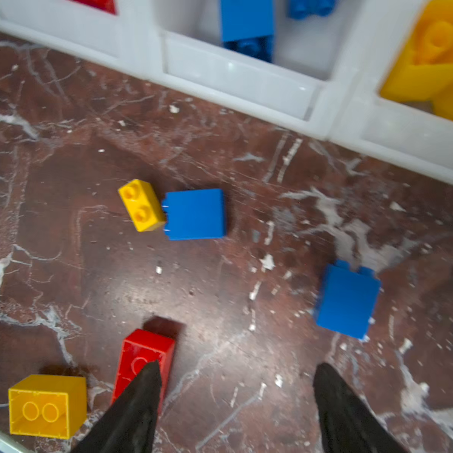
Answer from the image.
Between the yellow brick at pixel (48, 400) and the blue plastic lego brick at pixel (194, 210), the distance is 17 cm.
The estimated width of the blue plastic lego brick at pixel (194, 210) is 4 cm.
